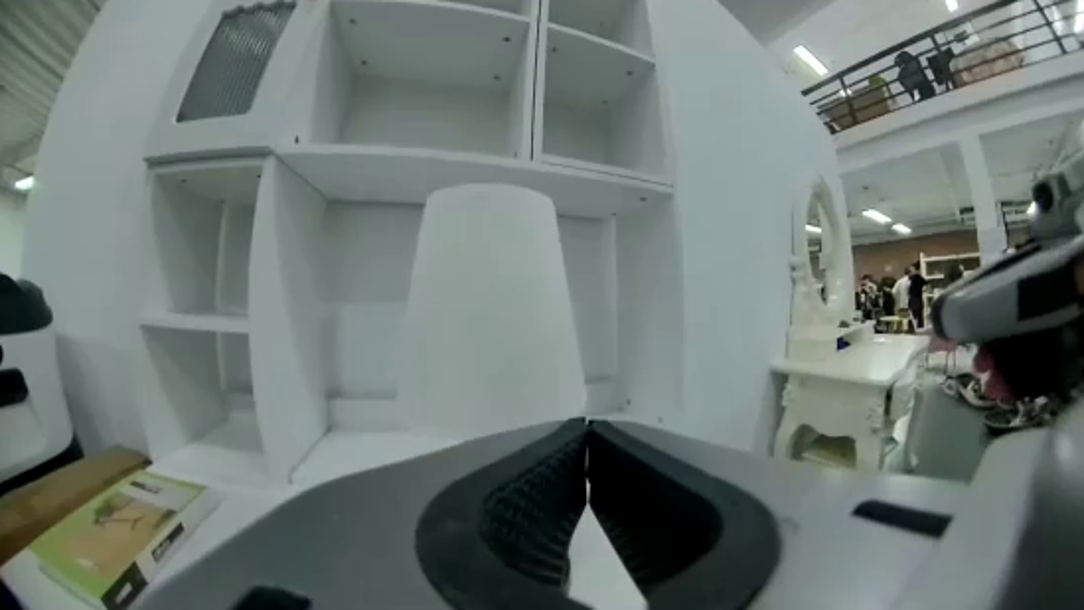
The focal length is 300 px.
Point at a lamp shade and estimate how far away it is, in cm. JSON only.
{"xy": [490, 354], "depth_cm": 18.8}
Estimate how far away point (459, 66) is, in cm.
58.6
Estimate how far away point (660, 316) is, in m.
0.627
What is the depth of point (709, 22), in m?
1.074
